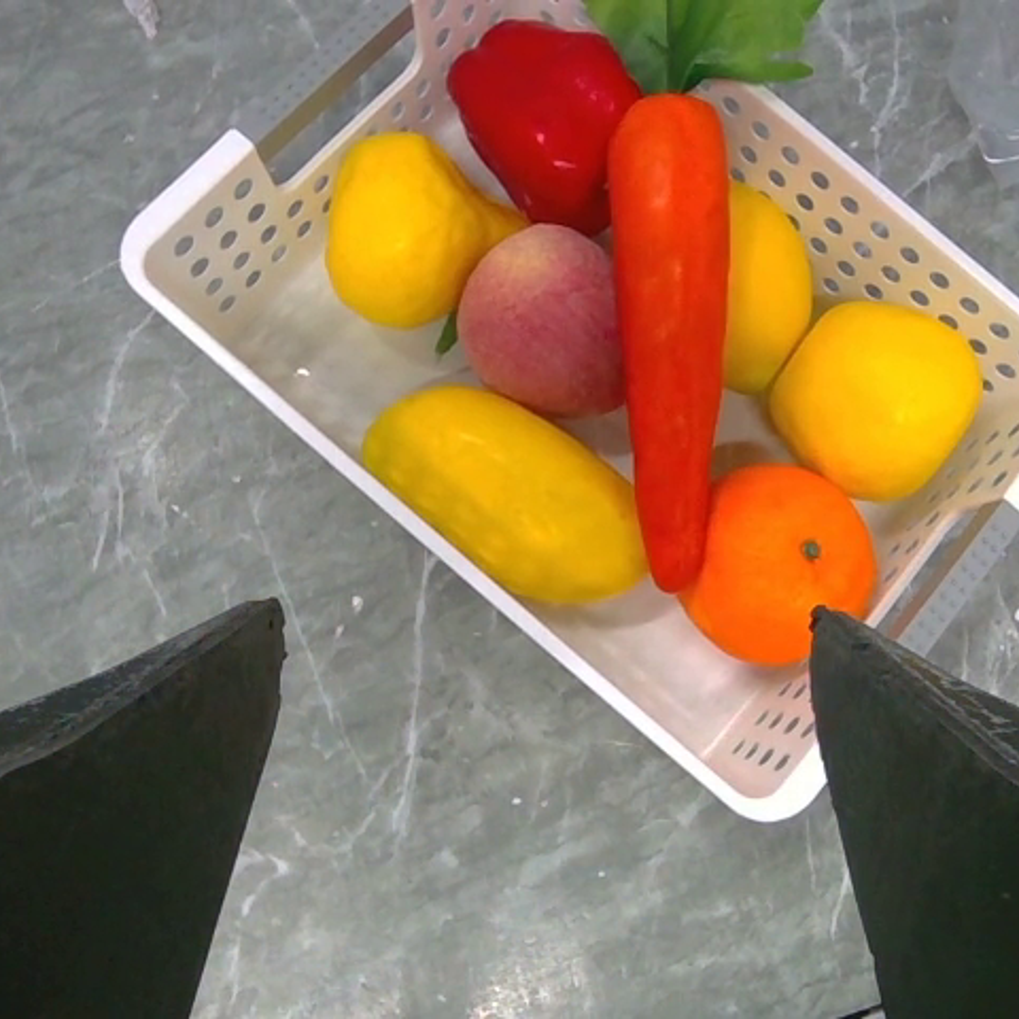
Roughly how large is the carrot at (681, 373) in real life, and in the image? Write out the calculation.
True size ~ 16.7 cm
Edge pixels: (662, 94), (696, 572)
Size in the image = sqrt((696 - 662)**2 + (572 - 94)**2) = 479 px
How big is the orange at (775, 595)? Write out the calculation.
True size ~ 7.2 cm
Edge pixels: (755, 662), (813, 473)
Size in the image = sqrt((813 - 755)**2 + (662 - 473)**2) = 198 px
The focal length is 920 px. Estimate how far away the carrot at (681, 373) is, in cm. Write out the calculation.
Distance from the camera = focal length * true size / size in the image = 920 * 16.7 / 479 = 32.1 cm
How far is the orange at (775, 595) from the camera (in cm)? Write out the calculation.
Distance from the camera = focal length * true size / size in the image = 920 * 7.2 / 198 = 33.5 cm
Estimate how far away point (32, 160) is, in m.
0.392
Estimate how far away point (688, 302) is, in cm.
31.7
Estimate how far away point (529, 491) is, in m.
0.332
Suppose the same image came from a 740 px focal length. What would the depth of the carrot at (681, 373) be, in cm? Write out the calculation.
Distance from the camera = focal length * true size / size in the image = 740 * 16.7 / 479 = 25.8 cm
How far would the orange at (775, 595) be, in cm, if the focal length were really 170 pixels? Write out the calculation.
Distance from the camera = focal length * true size / size in the image = 170 * 7.2 / 198 = 6.2 cm
